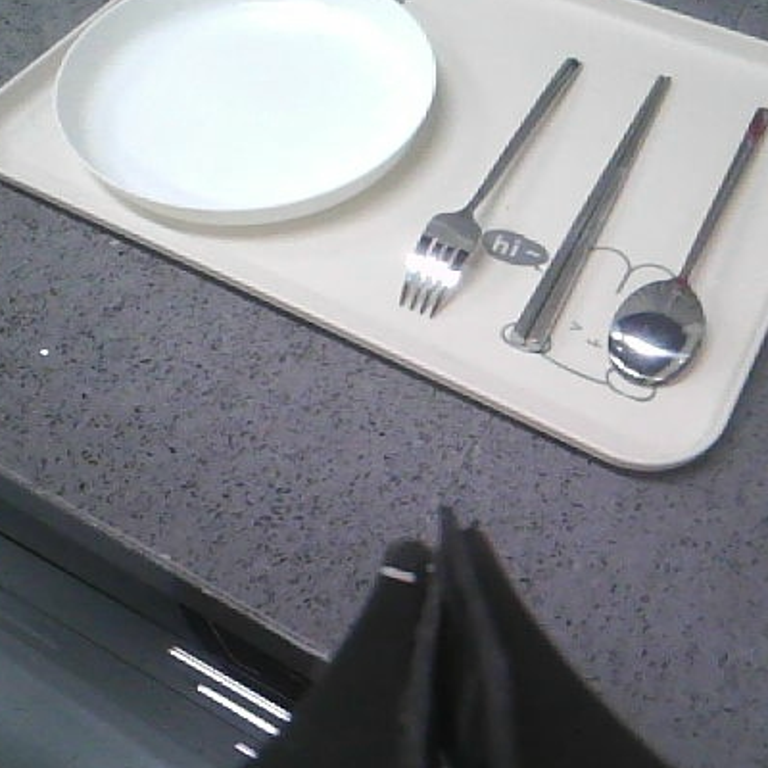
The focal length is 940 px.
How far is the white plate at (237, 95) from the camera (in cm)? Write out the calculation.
True size: about 18.3 cm
Edges: (56, 94), (432, 94)
Size in pixels = 432 - 56 = 376 px
Distance from the camera = focal length * true size / size in pixels = 940 * 18.3 / 376 = 45.8 cm
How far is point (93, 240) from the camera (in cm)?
43.0
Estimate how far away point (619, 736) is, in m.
0.07
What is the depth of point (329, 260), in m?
0.42
